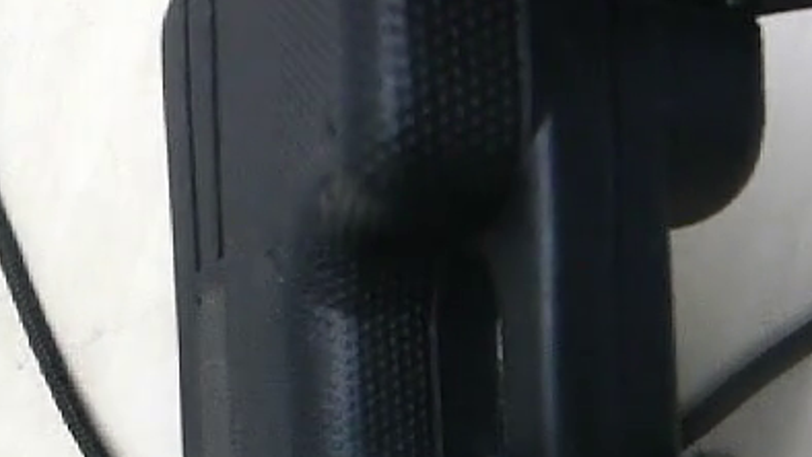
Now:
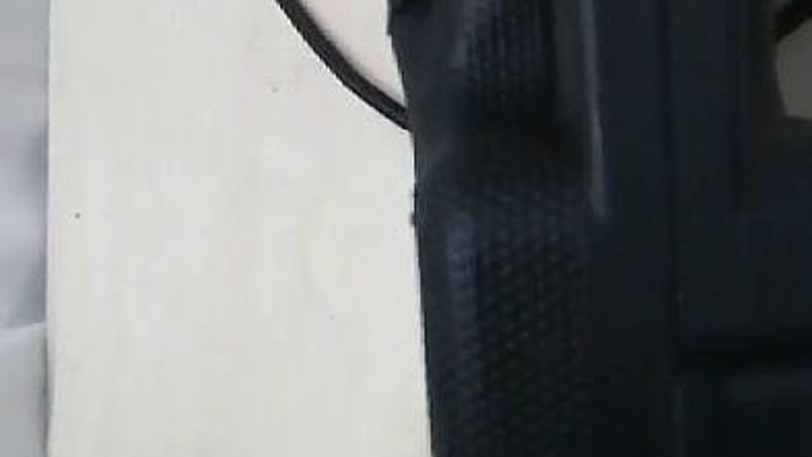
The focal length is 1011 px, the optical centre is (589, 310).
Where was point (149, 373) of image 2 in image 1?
out of view
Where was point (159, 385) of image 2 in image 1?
out of view
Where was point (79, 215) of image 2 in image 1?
out of view
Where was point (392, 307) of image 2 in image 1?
out of view
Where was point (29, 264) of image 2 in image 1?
out of view
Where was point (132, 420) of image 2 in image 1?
out of view
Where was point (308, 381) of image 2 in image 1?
out of view
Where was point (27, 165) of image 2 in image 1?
out of view
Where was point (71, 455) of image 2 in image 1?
out of view
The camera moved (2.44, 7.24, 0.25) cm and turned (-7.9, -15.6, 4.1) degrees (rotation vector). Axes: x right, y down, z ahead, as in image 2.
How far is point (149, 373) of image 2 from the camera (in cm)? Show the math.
Same point in image 1: out of view, so can't triangulate
Estimated depth ~ 46.8 cm
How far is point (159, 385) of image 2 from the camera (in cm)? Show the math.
Same point in image 1: out of view, so can't triangulate
Estimated depth ~ 46.6 cm
